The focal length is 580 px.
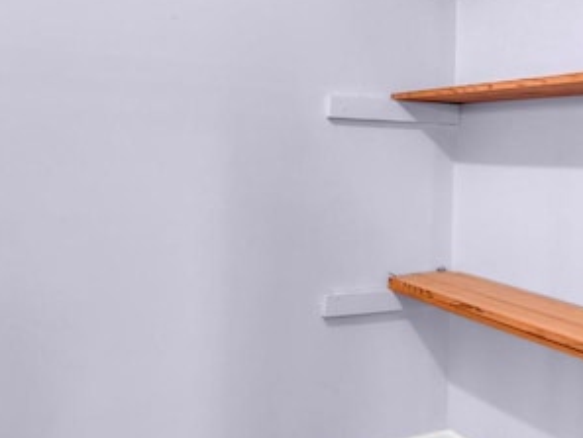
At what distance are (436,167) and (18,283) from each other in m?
1.34

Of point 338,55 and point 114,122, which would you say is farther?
point 338,55

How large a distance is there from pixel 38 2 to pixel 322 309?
3.86 feet

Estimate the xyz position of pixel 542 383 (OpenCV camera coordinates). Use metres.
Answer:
(0.71, 0.46, 1.80)

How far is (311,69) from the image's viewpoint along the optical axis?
1.71 meters

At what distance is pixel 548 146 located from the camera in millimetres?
1713

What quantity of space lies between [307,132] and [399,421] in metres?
1.00

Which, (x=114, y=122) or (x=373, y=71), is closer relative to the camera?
(x=114, y=122)

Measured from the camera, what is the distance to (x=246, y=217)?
1660 mm

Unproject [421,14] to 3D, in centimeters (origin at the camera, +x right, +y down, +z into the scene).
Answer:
(43, -69, 189)

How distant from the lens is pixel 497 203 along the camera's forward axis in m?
1.89

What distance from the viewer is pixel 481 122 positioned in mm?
1912

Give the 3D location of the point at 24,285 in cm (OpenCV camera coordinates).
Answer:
(-66, 16, 140)

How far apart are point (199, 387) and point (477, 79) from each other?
1.30 metres

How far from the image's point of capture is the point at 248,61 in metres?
1.60

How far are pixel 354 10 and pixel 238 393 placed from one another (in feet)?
3.92

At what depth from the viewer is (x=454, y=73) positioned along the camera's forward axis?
2005 millimetres

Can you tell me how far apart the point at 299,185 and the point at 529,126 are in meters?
0.71

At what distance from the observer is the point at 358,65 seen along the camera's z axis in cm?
179

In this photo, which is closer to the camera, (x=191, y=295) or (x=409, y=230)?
(x=191, y=295)

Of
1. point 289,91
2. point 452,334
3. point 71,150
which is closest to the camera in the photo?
point 71,150

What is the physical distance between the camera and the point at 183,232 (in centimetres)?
158

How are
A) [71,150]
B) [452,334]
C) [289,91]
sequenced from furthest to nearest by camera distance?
[452,334]
[289,91]
[71,150]
